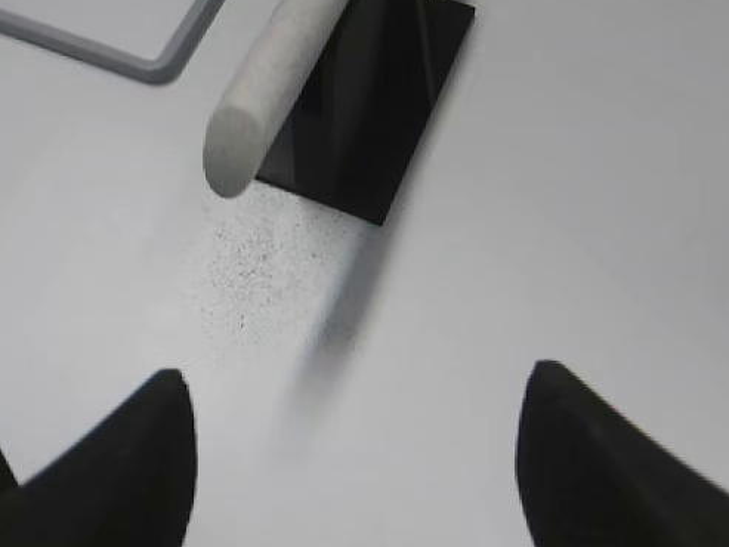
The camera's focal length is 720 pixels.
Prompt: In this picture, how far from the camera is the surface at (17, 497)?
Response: roughly 8.1 cm

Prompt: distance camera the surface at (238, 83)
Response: roughly 21.6 cm

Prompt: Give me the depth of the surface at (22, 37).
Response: roughly 39.9 cm

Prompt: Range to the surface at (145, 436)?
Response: roughly 9.4 cm

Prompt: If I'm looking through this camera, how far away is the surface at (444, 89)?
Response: roughly 40.3 cm

